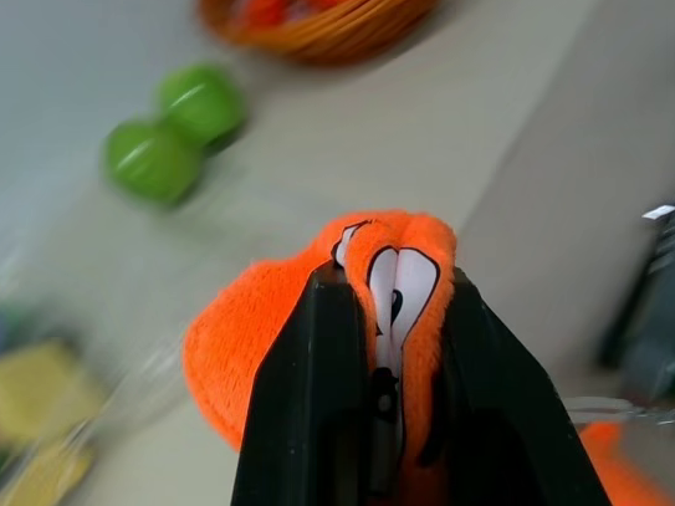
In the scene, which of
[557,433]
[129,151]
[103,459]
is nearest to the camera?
[557,433]

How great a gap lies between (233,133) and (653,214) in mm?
348

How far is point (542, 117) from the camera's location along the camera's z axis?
1.114 ft

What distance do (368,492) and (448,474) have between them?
1.1 cm

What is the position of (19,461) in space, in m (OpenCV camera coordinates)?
(-0.188, 0.124, 0.288)

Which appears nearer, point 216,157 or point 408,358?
point 408,358

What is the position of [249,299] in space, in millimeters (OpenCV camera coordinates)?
(-19, 10, 107)

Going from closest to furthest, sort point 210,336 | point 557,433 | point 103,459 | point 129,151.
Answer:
point 557,433 → point 210,336 → point 103,459 → point 129,151

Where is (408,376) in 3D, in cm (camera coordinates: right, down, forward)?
(1.0, 1.7, 6.8)

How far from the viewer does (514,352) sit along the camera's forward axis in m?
0.066

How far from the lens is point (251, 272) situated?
11.1cm

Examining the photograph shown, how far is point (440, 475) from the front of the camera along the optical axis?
66 mm

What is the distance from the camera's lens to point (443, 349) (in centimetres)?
6.8

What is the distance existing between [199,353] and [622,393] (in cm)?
15.9

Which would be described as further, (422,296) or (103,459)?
(103,459)

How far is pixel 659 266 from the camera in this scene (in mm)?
199

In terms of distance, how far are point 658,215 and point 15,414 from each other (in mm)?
391

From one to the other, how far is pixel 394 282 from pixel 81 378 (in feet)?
1.076

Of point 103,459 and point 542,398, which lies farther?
point 103,459

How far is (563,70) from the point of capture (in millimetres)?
357

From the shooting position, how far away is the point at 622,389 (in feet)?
0.598

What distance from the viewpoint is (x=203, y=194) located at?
0.424 m

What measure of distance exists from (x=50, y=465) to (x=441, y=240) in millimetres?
314
